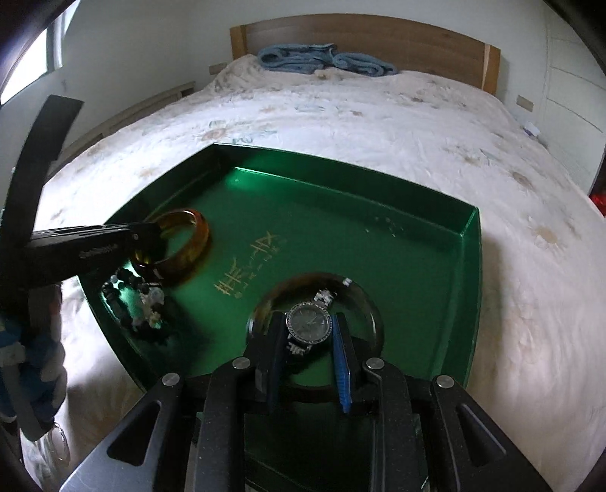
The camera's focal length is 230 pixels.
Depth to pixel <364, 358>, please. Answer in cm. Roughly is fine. About 8 centimetres.
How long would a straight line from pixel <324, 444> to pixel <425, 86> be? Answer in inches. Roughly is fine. About 49 inches.
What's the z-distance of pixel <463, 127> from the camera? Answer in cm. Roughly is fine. About 42 centimetres.
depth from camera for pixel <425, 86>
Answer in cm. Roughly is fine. About 77 centimetres.
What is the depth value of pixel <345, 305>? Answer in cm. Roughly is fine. About 13 centimetres.
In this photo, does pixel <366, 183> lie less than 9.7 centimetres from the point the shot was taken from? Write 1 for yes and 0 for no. 0
